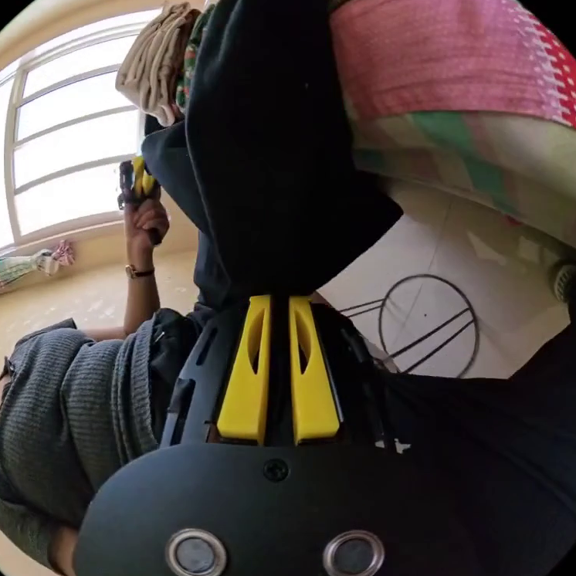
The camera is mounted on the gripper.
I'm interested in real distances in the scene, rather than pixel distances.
How much is the distance from the spot at pixel (339, 411) to the spot at pixel (184, 384)?
=> Around 2.2 inches
camera to the spot at pixel (253, 313) longer than camera to the spot at pixel (184, 384)? Write 1 for yes and 0 for no.
=> 1
How far is the spot at pixel (453, 350) from me, looking through this camera?
=> Around 21.1 inches
